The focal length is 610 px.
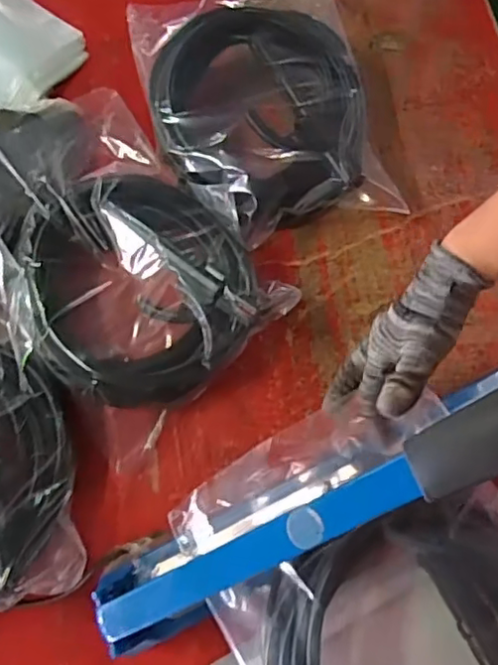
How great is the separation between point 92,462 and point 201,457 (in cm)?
9.8

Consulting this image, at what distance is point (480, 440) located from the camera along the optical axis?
1.124 ft

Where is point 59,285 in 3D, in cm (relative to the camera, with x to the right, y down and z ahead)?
(-17.6, -5.3, 61.3)

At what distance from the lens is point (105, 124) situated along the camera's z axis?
2.099ft

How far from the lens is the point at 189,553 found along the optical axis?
1.654 ft

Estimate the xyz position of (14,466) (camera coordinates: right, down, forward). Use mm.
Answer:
(-195, 108, 575)

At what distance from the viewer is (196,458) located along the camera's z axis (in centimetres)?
59.8

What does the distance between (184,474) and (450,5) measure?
1.900 ft

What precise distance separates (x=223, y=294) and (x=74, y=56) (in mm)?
371

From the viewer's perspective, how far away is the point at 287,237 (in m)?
0.622

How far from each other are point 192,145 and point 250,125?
5.9 cm

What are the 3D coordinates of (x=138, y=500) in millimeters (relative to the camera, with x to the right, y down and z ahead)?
(-93, 145, 595)

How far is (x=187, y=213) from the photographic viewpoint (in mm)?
597

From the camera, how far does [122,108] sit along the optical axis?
0.654 metres

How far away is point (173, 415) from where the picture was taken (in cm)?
60.5

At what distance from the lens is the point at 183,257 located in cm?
57.0
